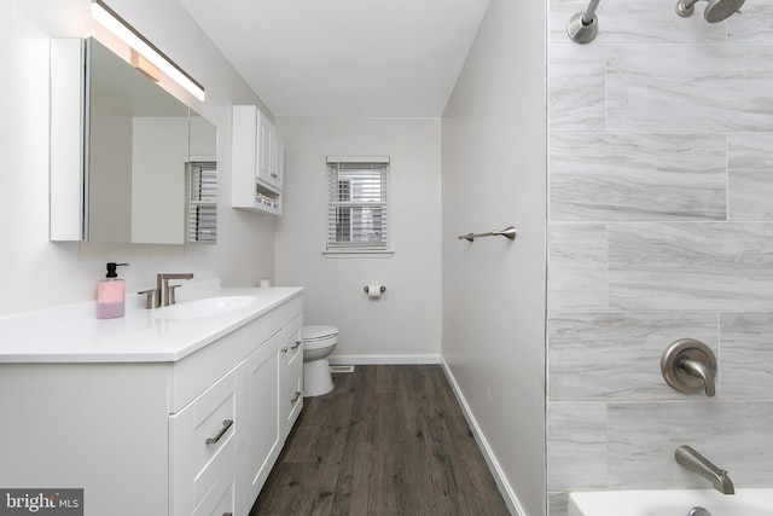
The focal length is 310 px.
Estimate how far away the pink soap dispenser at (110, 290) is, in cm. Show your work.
Endpoints: (113, 262), (109, 319)
Physical span ≈ 20.9 cm
Span in the image = √((113 - 109)² + (319 - 262)²) = 57 px
Depth = focal length × physical span / span in the image = 310 × 20.9 / 57 = 113.7 cm
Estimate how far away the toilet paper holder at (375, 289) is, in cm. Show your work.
Endpoints: (363, 290), (386, 289)
Physical span ≈ 21.8 cm
Span in the image = √((386 - 363)² + (290 - 289)²) = 23 px
Depth = focal length × physical span / span in the image = 310 × 21.8 / 23 = 293.8 cm
